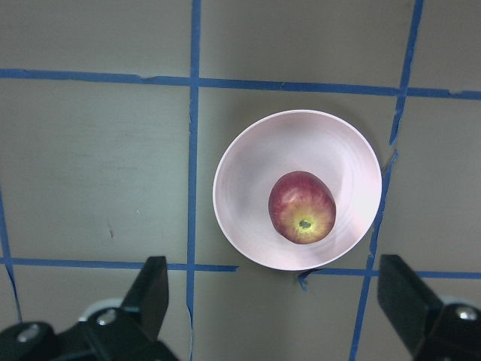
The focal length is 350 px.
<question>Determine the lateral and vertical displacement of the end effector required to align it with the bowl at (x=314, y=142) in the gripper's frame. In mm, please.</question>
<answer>right: 62 millimetres, up: 29 millimetres</answer>
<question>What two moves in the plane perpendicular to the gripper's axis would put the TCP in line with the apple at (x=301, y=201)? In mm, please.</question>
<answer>right: 40 millimetres, down: 25 millimetres</answer>
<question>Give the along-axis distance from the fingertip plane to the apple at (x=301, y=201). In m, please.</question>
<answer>0.201 metres</answer>
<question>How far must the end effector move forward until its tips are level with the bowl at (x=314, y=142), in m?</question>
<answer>0.265 metres</answer>
